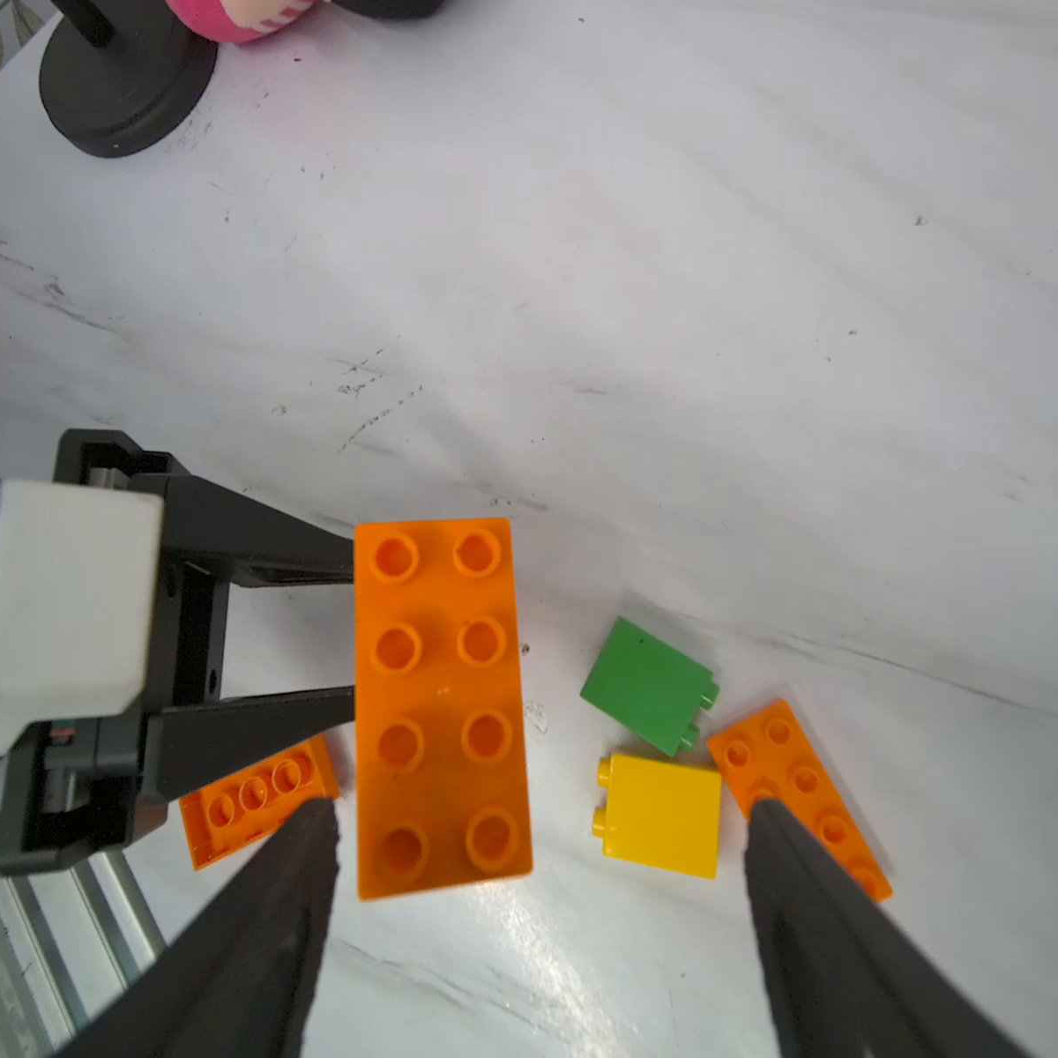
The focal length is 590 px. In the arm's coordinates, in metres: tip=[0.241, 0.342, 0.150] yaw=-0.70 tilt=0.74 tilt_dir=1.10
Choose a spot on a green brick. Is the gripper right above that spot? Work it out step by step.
Green brick: at (647, 681)
Going straight down, the gripper lands at: (616, 744)
Offset right in the picture ≈ 0.013 m
Offset up in the picture ≈ 0.022 m
Picture right, in the arm's axes = (cos(yaw), sin(yaw)) = (cos(-0.70), sin(-0.70)) = (0.765, -0.644)
Picture up, in the arm's axes = (-sin(yaw), cos(yaw)) = (0.644, 0.765)
Move = offset right × picture right + offset up × picture up = 0.013 × (0.765, -0.644) + 0.022 × (0.644, 0.765) = (0.024, 0.008) m
New position = tip + move = (0.241, 0.342) + (0.024, 0.008) = (0.265, 0.350) m
Distance to move = √(0.024² + 0.008²) = 0.025 m
Lined up (within 0.02 m)? 0.025 ≥ 0.02, so no
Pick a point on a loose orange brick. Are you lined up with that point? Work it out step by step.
Loose orange brick: at (785, 761)
Going straight down, the gripper lands at: (616, 744)
Offset right in the picture ≈ 0.059 m
Offset up in the picture ≈ -0.003 m
Picture right, in the arm's axes = (cos(yaw), sin(yaw)) = (cos(-0.70), sin(-0.70)) = (0.765, -0.644)
Picture up, in the arm's axes = (-sin(yaw), cos(yaw)) = (0.644, 0.765)
Move = offset right × picture right + offset up × picture up = 0.059 × (0.765, -0.644) + (-0.003) × (0.644, 0.765) = (0.043, -0.040) m
New position = tip + move = (0.241, 0.342) + (0.043, -0.040) = (0.284, 0.302) m
Distance to move = √(0.043² + (-0.040)²) = 0.059 m
Lined up (within 0.02 m)? 0.059 ≥ 0.02, so no
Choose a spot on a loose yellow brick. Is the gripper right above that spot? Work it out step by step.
Loose yellow brick: at (660, 815)
Going straight down, the gripper lands at: (616, 744)
Offset right in the picture ≈ 0.016 m
Offset up in the picture ≈ -0.019 m
Picture right, in the arm's axes = (cos(yaw), sin(yaw)) = (cos(-0.70), sin(-0.70)) = (0.765, -0.644)
Picture up, in the arm's axes = (-sin(yaw), cos(yaw)) = (0.644, 0.765)
Move = offset right × picture right + offset up × picture up = 0.016 × (0.765, -0.644) + (-0.019) × (0.644, 0.765) = (0.000, -0.025) m
New position = tip + move = (0.241, 0.342) + (0.000, -0.025) = (0.241, 0.317) m
Distance to move = √(0.000² + (-0.025)²) = 0.025 m
Lined up (within 0.02 m)? 0.025 ≥ 0.02, so no
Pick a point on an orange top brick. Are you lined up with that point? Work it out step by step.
Orange top brick: at (440, 704)
Going straight down, the gripper lands at: (616, 744)
Offset right in the picture ≈ -0.021 m
Offset up in the picture ≈ 0.020 m
Picture right, in the arm's axes = (cos(yaw), sin(yaw)) = (cos(-0.70), sin(-0.70)) = (0.765, -0.644)
Picture up, in the arm's axes = (-sin(yaw), cos(yaw)) = (0.644, 0.765)
Move = offset right × picture right + offset up × picture up = -0.021 × (0.765, -0.644) + 0.020 × (0.644, 0.765) = (-0.003, 0.029) m
New position = tip + move = (0.241, 0.342) + (-0.003, 0.029) = (0.238, 0.371) m
Distance to move = √((-0.003)² + 0.029²) = 0.029 m
Lined up (within 0.02 m)? 0.029 ≥ 0.02, so no
